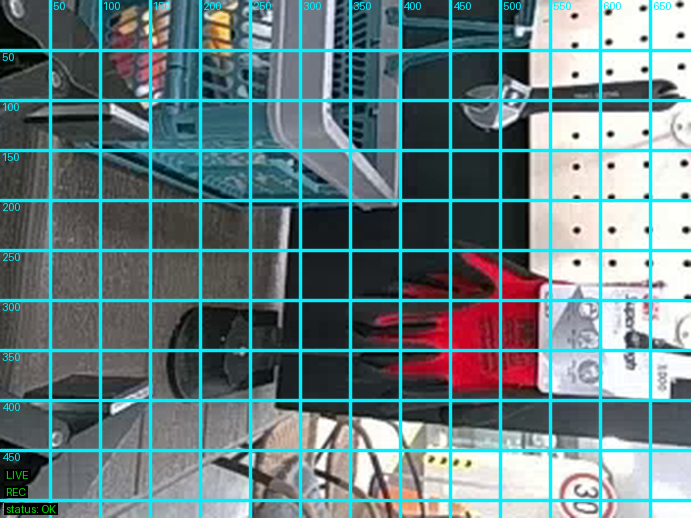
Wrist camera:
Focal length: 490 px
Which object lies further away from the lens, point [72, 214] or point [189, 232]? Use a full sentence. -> Between point [189, 232] and point [72, 214], the one that lies farther from the camera is point [189, 232].
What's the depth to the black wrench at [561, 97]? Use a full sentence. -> The depth of the black wrench at [561, 97] is 35.5 centimeters.
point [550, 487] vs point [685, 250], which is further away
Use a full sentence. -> Between point [550, 487] and point [685, 250], the greater distance from the camera belongs to point [550, 487].
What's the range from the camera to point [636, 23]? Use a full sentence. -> Point [636, 23] sits 43.1 centimeters from the camera.
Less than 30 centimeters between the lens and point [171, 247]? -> no
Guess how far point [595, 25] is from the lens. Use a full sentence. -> The photo places point [595, 25] at a depth of 43.9 centimeters.
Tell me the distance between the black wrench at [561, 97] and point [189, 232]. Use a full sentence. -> The distance from the black wrench at [561, 97] to point [189, 232] is 30.7 centimeters.
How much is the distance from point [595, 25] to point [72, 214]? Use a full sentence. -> As the crow flies, point [595, 25] to point [72, 214] is 46.0 centimeters.
